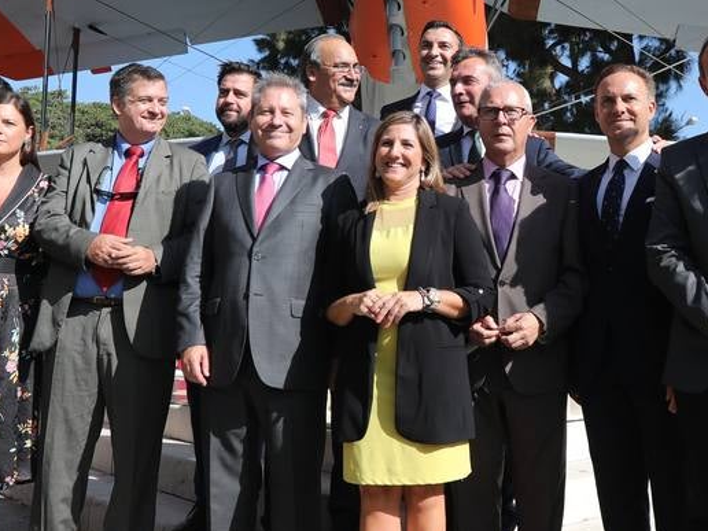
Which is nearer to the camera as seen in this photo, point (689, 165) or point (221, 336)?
point (689, 165)

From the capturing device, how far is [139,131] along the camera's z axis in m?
3.36

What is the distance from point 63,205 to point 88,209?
85mm

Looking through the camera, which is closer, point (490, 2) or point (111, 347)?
point (111, 347)

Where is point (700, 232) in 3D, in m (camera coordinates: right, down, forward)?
(0.97, -0.09, 2.37)

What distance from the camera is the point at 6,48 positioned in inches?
386

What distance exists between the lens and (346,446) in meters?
2.66

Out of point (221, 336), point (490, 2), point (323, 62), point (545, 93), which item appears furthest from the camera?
point (545, 93)

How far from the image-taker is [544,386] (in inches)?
105

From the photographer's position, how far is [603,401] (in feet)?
8.68

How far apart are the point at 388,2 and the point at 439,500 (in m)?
4.82

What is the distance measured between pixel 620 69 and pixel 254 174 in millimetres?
1273

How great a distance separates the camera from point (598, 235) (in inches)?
109

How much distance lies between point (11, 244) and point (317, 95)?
4.54ft

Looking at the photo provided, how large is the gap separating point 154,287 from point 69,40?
24.7 ft

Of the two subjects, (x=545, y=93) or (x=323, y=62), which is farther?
(x=545, y=93)

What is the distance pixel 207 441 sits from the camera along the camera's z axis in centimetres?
296

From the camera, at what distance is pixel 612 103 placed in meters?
2.69

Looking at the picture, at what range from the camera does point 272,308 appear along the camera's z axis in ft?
9.34

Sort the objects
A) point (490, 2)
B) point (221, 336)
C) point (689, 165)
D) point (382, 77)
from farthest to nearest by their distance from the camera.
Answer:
point (490, 2) → point (382, 77) → point (221, 336) → point (689, 165)

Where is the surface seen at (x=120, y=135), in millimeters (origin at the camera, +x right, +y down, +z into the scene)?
(-892, -517, 3510)

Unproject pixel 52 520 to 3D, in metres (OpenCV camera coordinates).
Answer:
(-1.01, 0.85, 3.26)

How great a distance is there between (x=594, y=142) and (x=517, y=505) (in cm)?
694
